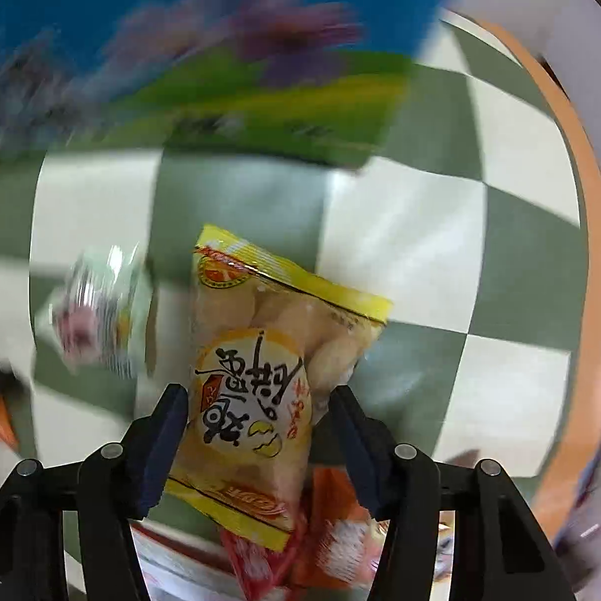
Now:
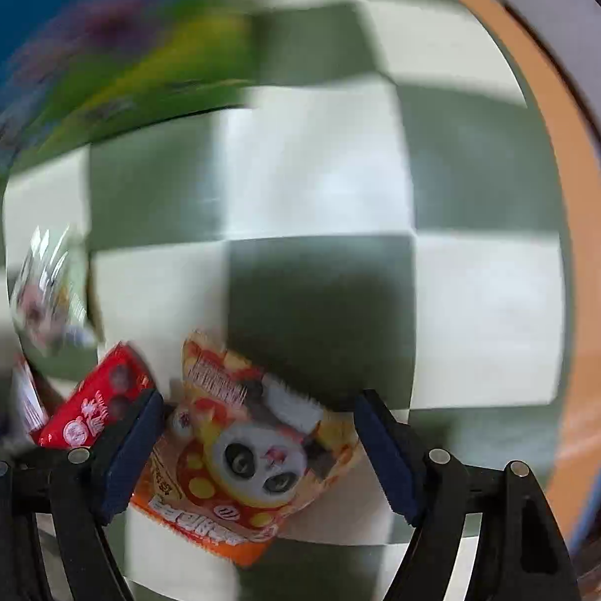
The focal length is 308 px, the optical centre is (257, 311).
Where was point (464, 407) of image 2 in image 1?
hidden
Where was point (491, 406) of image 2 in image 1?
hidden
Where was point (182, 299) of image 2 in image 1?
hidden
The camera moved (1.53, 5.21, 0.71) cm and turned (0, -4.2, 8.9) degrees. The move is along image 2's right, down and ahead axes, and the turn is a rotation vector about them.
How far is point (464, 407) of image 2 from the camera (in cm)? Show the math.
In image 1: hidden, so can't triangulate
Depth by eye ≈ 10.0 cm
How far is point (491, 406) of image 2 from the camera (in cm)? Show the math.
In image 1: hidden, so can't triangulate
Depth by eye ≈ 9.7 cm
